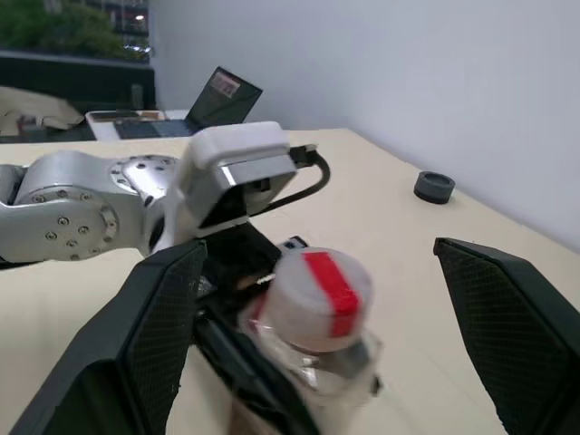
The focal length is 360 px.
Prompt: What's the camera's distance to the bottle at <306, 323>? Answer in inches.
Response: Estimated at 4.9 in.

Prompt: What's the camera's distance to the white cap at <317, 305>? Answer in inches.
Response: Estimated at 4.7 in.

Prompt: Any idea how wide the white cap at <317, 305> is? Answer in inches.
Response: Just about 1.4 in.

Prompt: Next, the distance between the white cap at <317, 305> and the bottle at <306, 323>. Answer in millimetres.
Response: My estimate is 8 mm.

